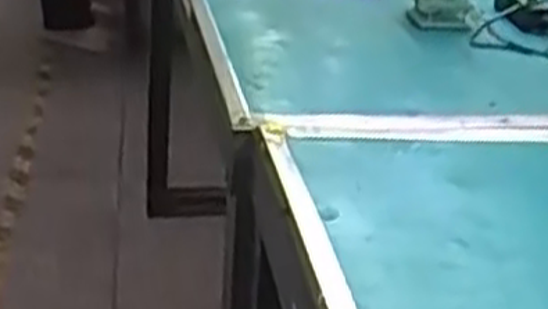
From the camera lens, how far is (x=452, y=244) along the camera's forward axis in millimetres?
752

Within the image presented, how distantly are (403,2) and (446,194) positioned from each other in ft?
2.295

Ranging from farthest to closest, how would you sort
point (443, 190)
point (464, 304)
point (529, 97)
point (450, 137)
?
point (529, 97)
point (450, 137)
point (443, 190)
point (464, 304)

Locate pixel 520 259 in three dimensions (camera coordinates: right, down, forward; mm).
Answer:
(181, 77, 742)

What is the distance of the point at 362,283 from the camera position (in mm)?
680

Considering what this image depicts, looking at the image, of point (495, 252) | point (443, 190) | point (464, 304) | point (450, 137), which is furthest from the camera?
point (450, 137)

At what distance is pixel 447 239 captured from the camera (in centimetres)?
75.8

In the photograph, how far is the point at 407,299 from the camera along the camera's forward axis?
0.677 metres

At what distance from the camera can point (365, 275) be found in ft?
2.269

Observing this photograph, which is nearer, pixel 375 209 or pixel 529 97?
pixel 375 209

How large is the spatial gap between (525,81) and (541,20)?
6.84 inches

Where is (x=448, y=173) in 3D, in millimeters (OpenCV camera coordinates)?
(151, 17, 877)

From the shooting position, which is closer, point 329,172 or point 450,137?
point 329,172

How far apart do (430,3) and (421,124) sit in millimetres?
477

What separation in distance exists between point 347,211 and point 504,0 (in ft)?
2.577

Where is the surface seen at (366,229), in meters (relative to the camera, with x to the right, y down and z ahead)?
(0.070, 0.056, 0.765)

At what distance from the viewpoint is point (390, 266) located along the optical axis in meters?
0.716

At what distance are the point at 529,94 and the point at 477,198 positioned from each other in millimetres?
440

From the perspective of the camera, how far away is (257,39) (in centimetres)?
129.1

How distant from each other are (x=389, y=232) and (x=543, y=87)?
0.546 metres

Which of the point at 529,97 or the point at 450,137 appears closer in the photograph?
the point at 450,137

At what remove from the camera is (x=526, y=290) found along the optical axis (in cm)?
69.9

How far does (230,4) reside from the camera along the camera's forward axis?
4.427ft
